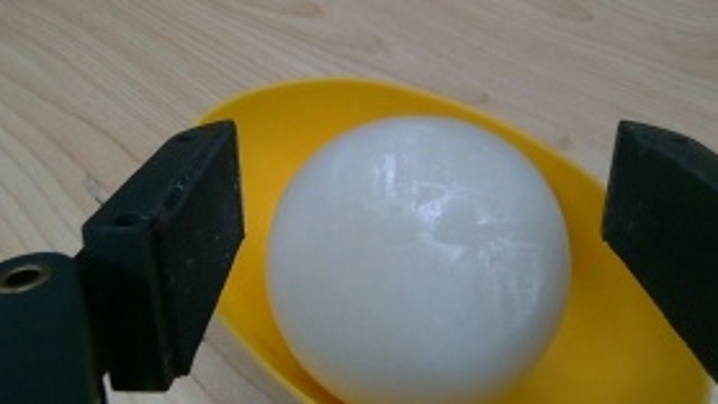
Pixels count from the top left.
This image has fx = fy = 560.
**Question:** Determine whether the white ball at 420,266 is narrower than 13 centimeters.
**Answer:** yes

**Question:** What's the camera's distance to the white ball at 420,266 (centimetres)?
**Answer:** 10.9

